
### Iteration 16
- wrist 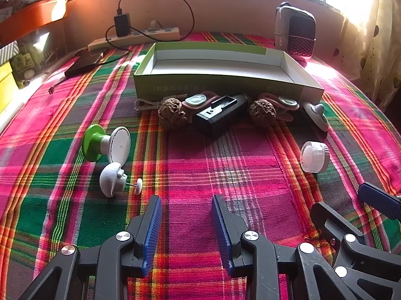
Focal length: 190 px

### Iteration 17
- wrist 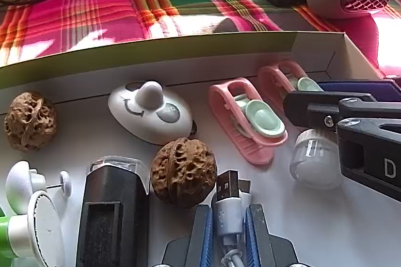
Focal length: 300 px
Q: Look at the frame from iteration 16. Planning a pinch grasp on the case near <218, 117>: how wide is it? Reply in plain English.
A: Close to 0.027 m.
